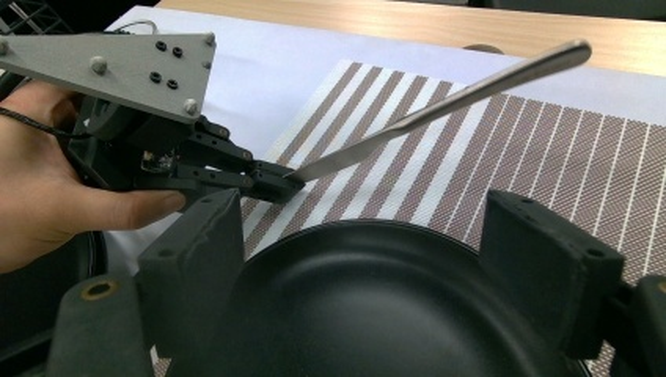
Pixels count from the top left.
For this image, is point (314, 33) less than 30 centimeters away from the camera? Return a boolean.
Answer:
false
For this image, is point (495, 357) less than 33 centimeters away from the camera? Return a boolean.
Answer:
true
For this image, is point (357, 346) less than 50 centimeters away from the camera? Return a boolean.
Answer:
true
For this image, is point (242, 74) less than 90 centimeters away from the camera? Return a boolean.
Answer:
true
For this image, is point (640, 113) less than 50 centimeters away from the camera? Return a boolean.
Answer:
true
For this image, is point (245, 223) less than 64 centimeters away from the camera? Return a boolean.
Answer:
true
